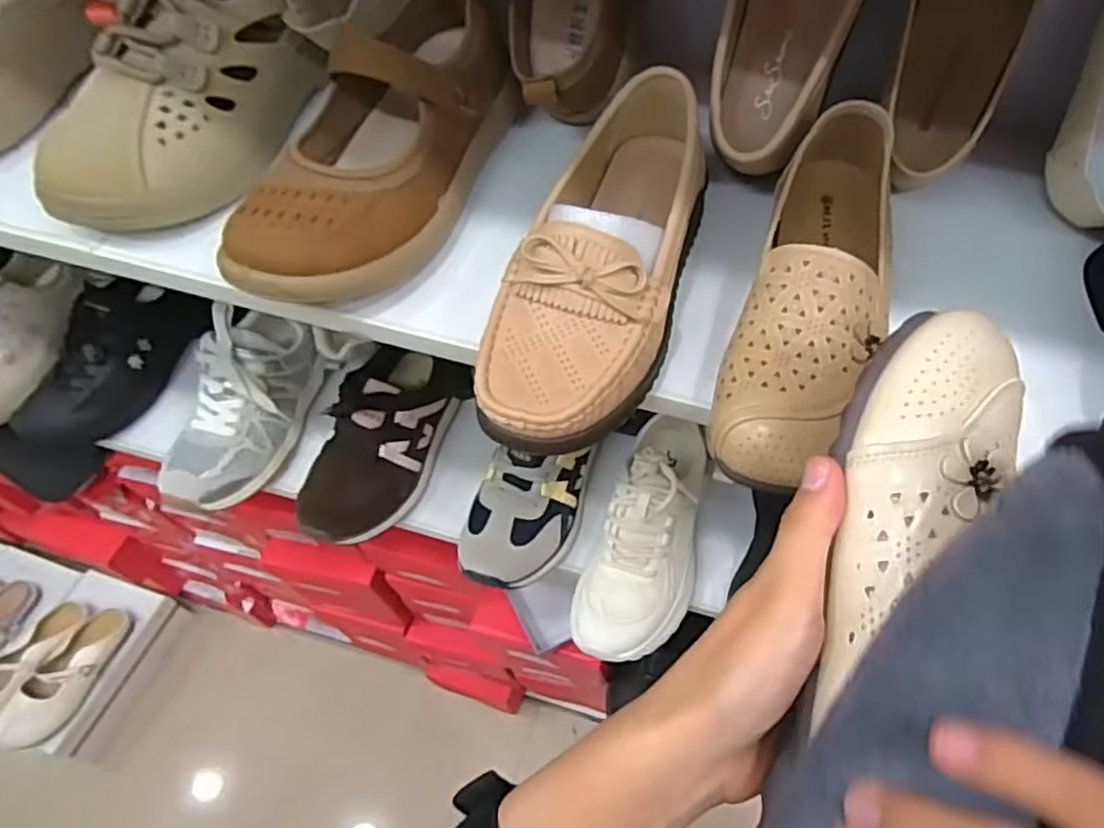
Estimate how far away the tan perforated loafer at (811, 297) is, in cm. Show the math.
Edges: (881, 106), (755, 490)
True size across the view ≈ 21.3 cm
Apparent size = √((881 − 755)² + (490 − 106)²) = 404 px
Focal length ≈ 690 px
Depth = focal length × true size / apparent size = 690 × 21.3 / 404 = 36.4 cm
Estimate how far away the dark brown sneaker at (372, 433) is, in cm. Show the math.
Edges: (422, 355), (328, 543)
True size across the view ≈ 20.1 cm
Apparent size = √((422 − 328)² + (543 − 355)²) = 210 px
Depth = focal length × true size / apparent size = 690 × 20.1 / 210 = 66.0 cm
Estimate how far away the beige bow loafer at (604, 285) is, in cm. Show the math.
Edges: (665, 68), (536, 457)
True size across the view ≈ 22.3 cm
Apparent size = √((665 − 536)² + (457 − 68)²) = 410 px
Depth = focal length × true size / apparent size = 690 × 22.3 / 410 = 37.5 cm
